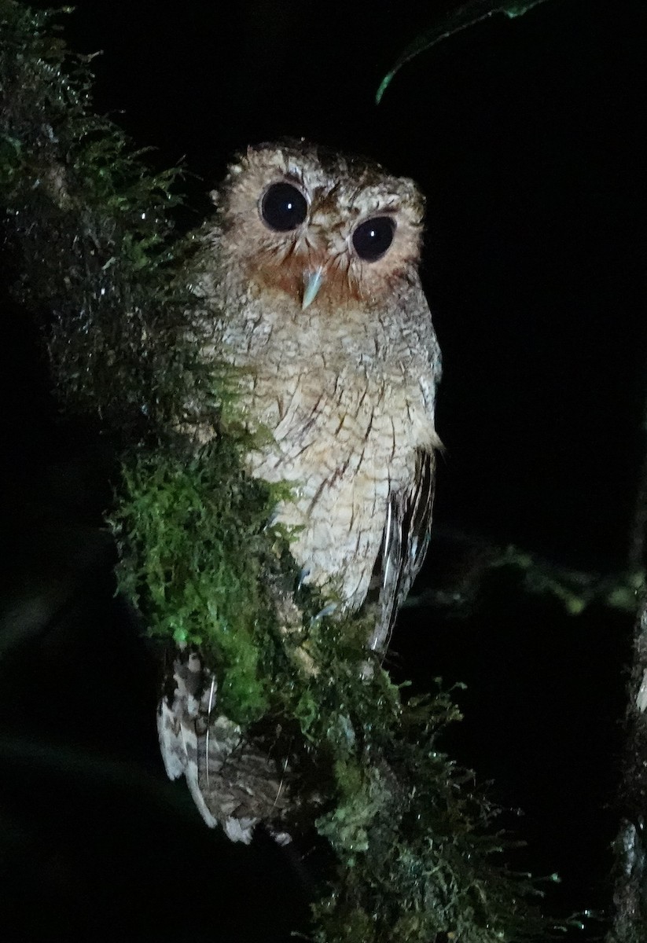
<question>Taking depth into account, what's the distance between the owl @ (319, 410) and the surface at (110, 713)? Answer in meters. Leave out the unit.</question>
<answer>0.146</answer>
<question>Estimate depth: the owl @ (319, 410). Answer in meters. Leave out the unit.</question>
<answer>0.370</answer>
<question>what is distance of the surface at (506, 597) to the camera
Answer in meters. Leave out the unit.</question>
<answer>0.438</answer>
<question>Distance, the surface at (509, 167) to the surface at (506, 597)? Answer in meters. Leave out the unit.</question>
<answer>0.186</answer>
